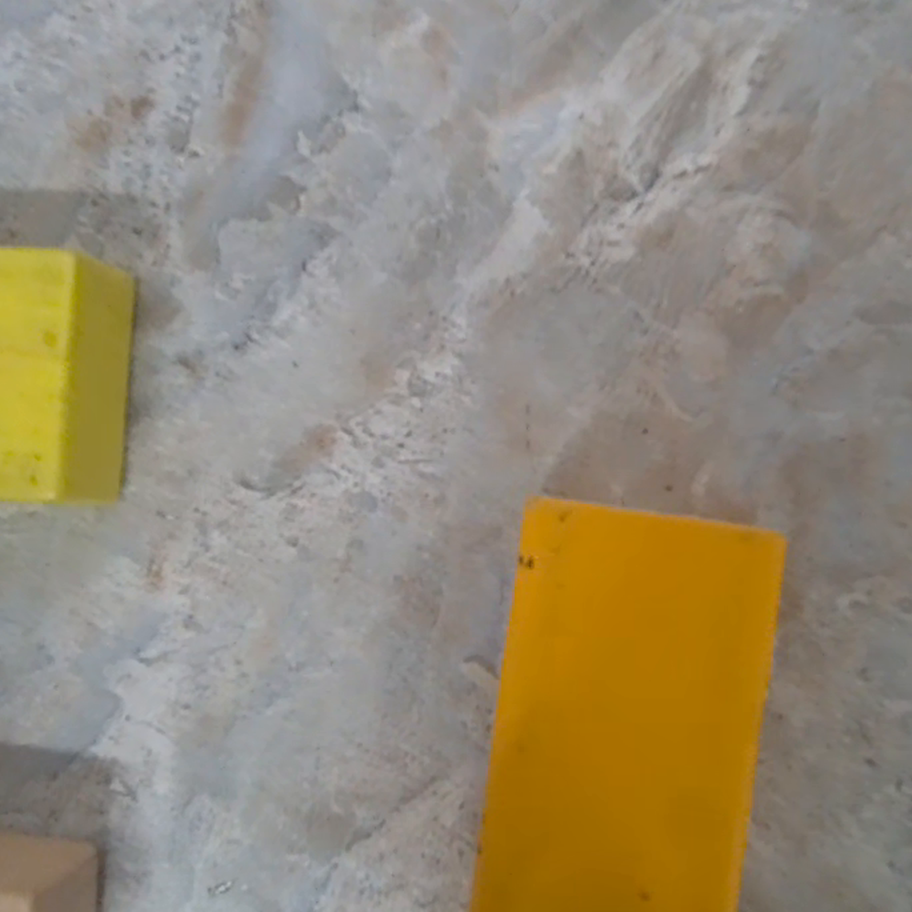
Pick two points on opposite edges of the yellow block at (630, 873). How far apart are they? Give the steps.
True size ≈ 2.8 cm
Opposite edges: (480, 853), (738, 888)
Size in the image = √((738 - 480)² + (888 - 853)²) = 260 px
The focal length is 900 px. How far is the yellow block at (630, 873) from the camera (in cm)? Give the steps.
Distance = focal length · true size / size in the image = 900 · 2.8 / 260 = 9.7 cm
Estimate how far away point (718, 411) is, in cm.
11.5
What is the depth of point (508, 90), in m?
0.120
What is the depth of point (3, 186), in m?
0.130
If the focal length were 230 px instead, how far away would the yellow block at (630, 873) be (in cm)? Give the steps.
Distance = focal length · true size / size in the image = 230 · 2.8 / 260 = 2.5 cm
